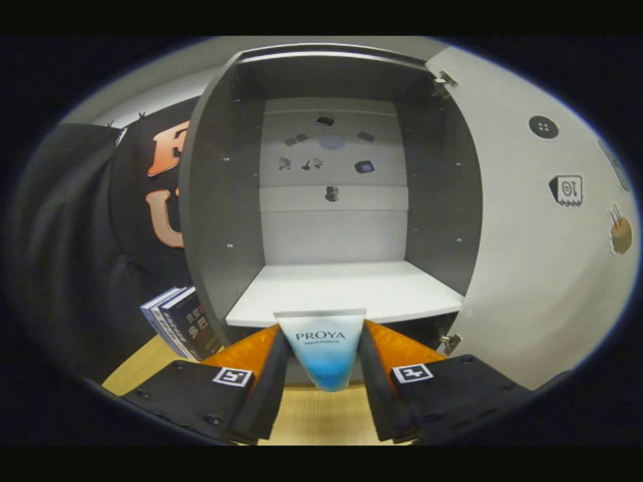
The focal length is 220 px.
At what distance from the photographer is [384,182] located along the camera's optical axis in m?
0.517

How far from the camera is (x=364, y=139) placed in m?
0.496

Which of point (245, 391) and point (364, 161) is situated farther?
point (364, 161)

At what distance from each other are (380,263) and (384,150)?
0.329 metres

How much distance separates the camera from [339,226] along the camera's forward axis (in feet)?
1.751

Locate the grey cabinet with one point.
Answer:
[209, 201]

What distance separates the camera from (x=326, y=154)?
1.641ft

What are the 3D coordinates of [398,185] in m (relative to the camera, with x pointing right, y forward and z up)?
(0.194, 0.518, 0.162)

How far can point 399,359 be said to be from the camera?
3.56 inches

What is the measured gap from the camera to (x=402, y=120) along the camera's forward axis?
0.462 metres

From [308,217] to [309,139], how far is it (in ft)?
0.740

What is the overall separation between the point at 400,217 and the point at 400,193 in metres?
0.069

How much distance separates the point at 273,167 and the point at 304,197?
0.380 ft

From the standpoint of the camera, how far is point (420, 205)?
0.448 metres

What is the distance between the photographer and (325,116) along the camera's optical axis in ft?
1.576

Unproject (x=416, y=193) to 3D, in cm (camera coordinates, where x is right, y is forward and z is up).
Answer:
(21.8, 46.0, 12.6)

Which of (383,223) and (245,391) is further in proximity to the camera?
(383,223)

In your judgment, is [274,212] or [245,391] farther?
[274,212]
